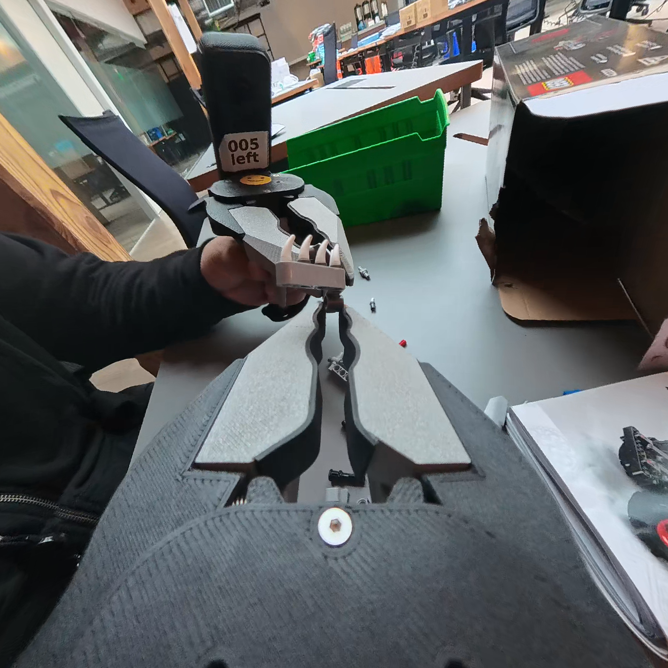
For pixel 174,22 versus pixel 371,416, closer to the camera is pixel 371,416.
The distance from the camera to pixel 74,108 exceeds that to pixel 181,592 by 124.6 inches.
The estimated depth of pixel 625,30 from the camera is 8.5 inches.
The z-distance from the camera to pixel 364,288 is 12.9 inches.
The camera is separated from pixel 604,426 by 5.9 inches.
